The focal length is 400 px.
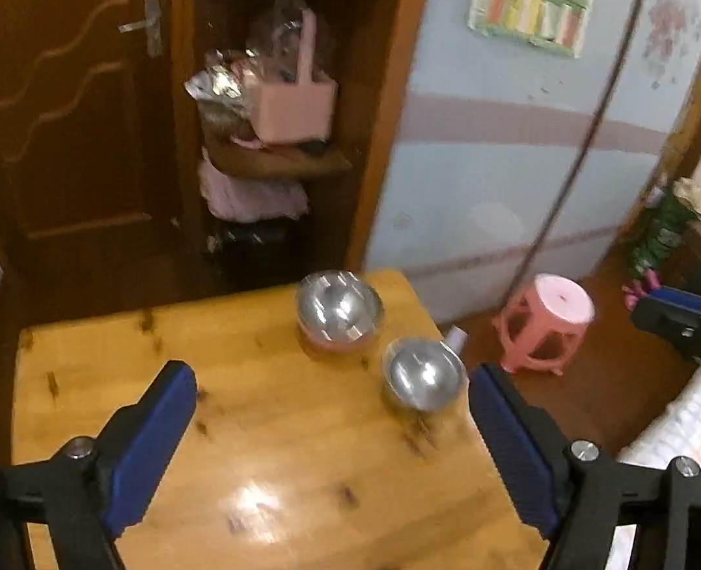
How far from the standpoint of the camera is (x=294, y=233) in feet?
3.980

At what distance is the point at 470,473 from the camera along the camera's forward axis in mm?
484

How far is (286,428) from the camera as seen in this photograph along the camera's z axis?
0.493 meters

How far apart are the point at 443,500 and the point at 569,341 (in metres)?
1.161

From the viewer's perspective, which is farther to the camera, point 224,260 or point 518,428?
point 224,260

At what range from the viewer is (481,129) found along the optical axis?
0.880 meters

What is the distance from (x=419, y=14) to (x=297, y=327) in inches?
22.81

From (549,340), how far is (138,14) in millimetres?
1879

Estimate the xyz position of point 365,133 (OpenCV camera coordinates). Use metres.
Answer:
(0.033, -0.309, 0.778)

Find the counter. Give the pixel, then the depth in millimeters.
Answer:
(266, 471), 448 millimeters

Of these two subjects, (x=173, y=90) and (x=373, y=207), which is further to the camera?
(x=173, y=90)

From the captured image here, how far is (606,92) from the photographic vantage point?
95.1 centimetres

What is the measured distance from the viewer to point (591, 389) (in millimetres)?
1427

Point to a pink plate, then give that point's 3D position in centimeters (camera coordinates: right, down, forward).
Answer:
(331, 344), at (-2.5, 7.9, 53.1)

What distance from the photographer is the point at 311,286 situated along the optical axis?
1.903 feet

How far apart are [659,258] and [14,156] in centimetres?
314.6

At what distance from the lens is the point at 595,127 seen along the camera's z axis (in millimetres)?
1052

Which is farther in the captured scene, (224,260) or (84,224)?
(84,224)

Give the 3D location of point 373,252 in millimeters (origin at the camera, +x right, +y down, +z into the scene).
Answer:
(62, -85, 1054)
